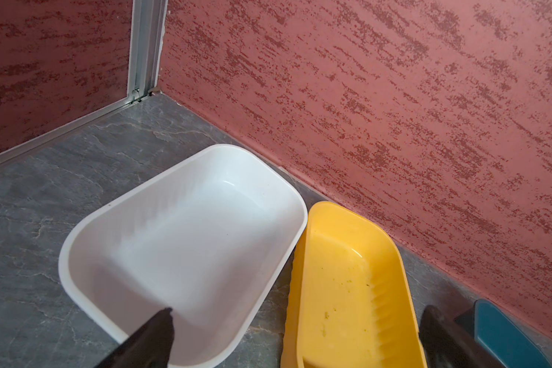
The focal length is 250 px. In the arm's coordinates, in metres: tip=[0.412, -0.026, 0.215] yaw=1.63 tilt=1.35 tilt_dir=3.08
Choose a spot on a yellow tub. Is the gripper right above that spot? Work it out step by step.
Yellow tub: at (352, 350)
Where the gripper would land: below the image
Offset right in the image ≈ 0.187 m
Offset up in the image ≈ 0.067 m
Image right, in the arm's axes = (cos(yaw), sin(yaw)) = (cos(1.63), sin(1.63)) = (-0.059, 0.998)
Image up, in the arm's axes = (-sin(yaw), cos(yaw)) = (-0.998, -0.059)
Move = offset right × image right + offset up × image up = 0.187 × (-0.059, 0.998) + 0.067 × (-0.998, -0.059) = (-0.078, 0.183) m
Target = tip + move = (0.412, -0.026) + (-0.078, 0.183) = (0.334, 0.157) m
Distance to move = √((-0.078)² + 0.183²) = 0.199 m
Lined up (within 0.02 m)? 0.199 ≥ 0.02, so no
